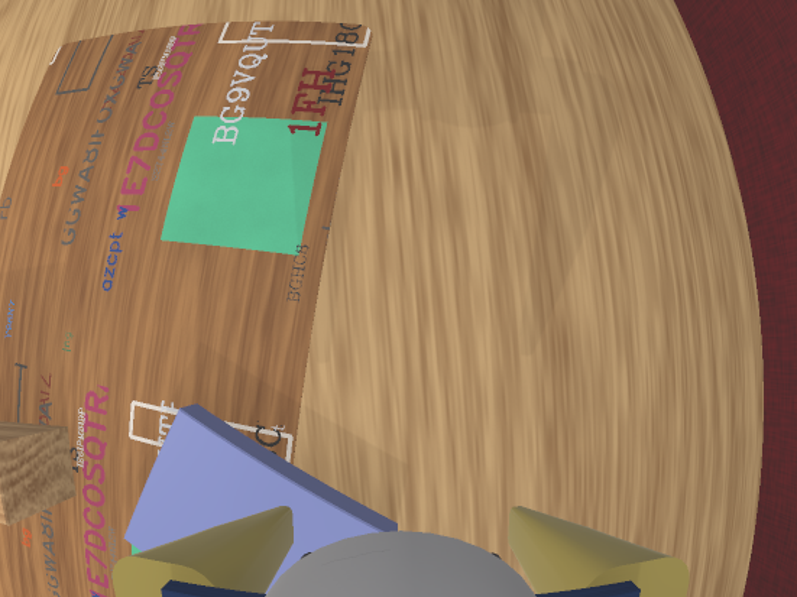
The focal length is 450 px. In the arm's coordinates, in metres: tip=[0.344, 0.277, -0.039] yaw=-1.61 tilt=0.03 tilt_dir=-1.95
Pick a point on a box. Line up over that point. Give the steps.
Box: at (237, 484)
Spot straight below the gripper: (398, 491)
Gap right in the image: about -0.068 m
Gap up in the image: about 0.007 m
Image right, in the arm's axes = (cos(yaw), sin(yaw)) = (cos(-1.61), sin(-1.61)) = (-0.039, -0.999)
Image up, in the arm's axes = (-sin(yaw), cos(yaw)) = (0.999, -0.039)
Move = gap right * image right + gap up * image up = -0.068 * (-0.039, -0.999) + 0.007 * (0.999, -0.039) = (0.010, 0.068) m
Goal = tip + move = (0.344, 0.277) + (0.010, 0.068) = (0.354, 0.345) m
Length of the move = sqrt(0.010^2 + 0.068^2) = 0.069 m
Already lined up (within 0.02 m)? 0.069 >= 0.02, so no
